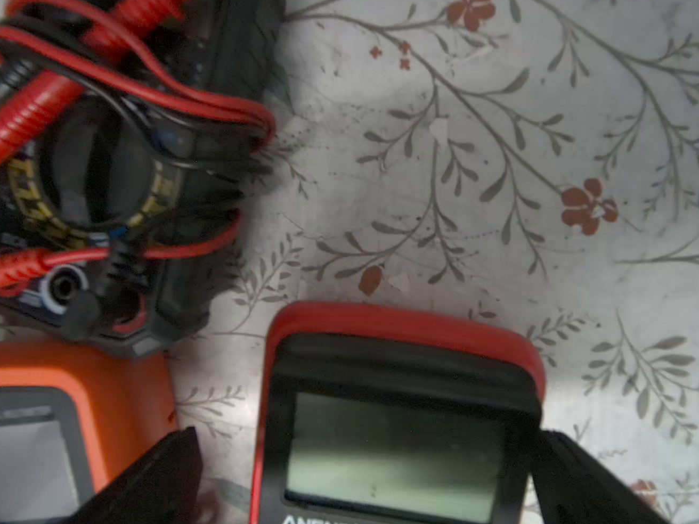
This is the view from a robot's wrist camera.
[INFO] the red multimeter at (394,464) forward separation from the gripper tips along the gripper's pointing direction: 0.6 cm
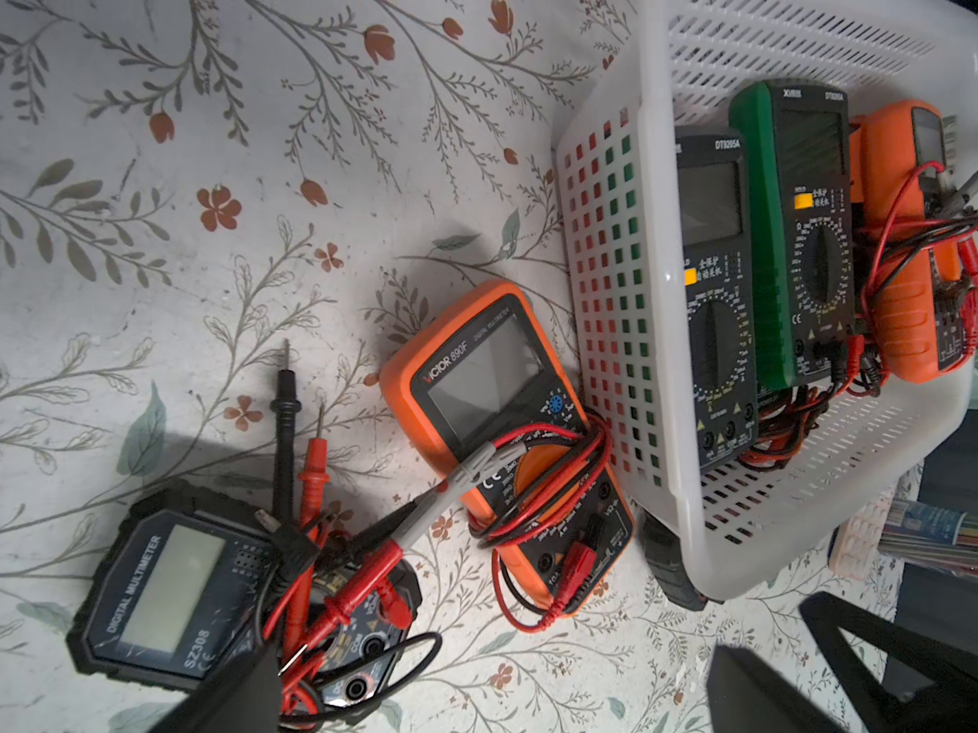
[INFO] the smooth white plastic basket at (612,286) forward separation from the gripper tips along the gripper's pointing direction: 16.9 cm
